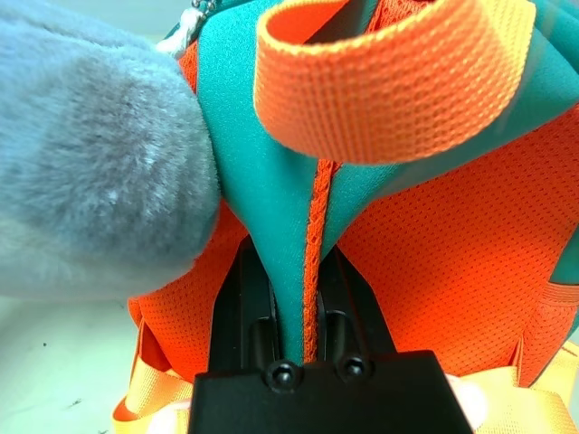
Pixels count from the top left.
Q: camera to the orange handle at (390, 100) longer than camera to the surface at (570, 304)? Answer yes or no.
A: No
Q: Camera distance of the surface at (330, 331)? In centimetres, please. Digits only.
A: 7.8
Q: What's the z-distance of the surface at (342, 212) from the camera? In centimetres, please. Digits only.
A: 8.4
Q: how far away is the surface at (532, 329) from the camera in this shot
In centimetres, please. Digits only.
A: 11.9
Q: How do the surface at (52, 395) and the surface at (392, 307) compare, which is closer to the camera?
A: surface at (392, 307)
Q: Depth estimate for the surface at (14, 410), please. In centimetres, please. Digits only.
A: 18.1
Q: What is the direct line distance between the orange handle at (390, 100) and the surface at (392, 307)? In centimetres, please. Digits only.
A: 8.5
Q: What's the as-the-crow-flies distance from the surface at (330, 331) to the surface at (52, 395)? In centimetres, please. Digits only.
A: 18.3
